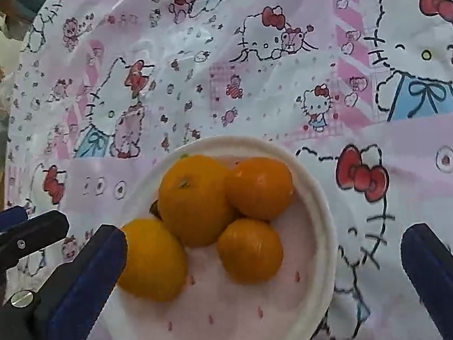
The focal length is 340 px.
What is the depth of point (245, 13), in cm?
31.6
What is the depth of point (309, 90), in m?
0.269
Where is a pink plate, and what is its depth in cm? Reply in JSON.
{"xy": [224, 337], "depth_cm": 20.3}
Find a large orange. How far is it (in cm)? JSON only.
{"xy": [196, 211], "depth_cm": 22.0}
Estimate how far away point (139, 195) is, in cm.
27.8
